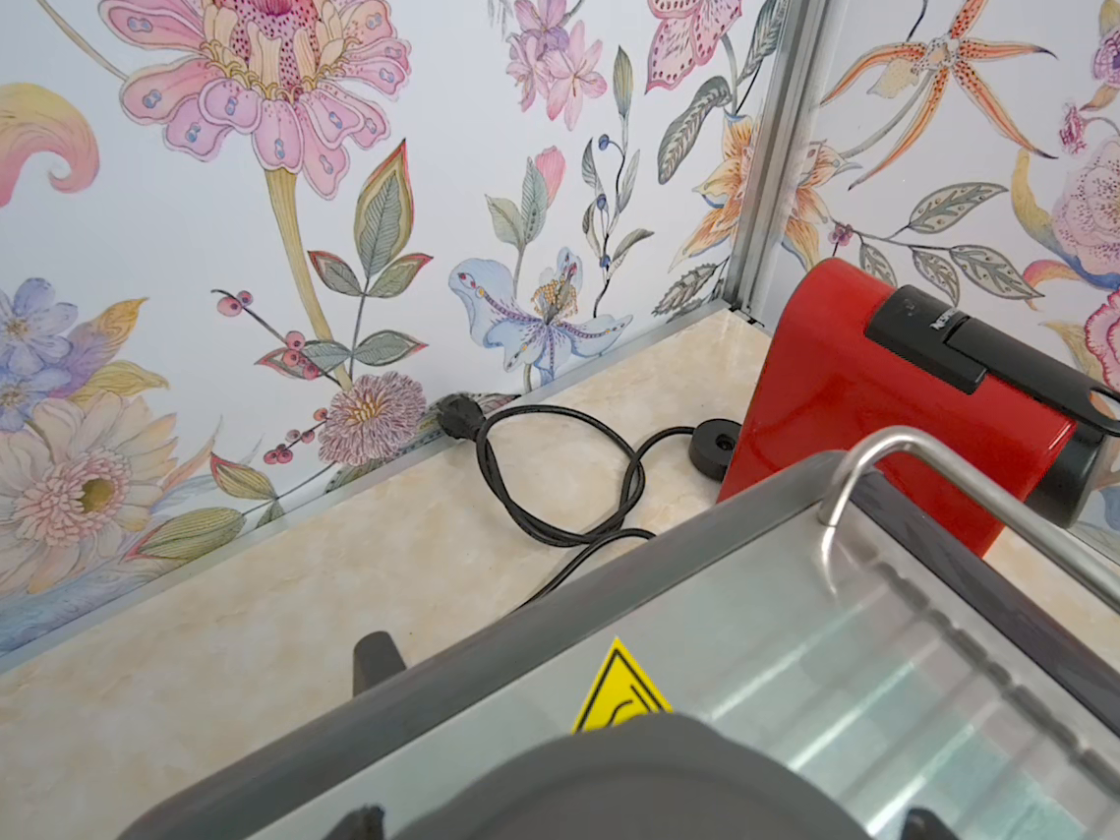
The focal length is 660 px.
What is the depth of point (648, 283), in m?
0.699
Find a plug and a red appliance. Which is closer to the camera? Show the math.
Plug: pixel (459, 415), depth ≈ 54.2 cm
Red appliance: pixel (879, 358), depth ≈ 40.5 cm
Compare the depths: 40.5 < 54.2
Closer: red appliance
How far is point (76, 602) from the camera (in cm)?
42.8
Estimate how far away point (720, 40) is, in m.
0.584
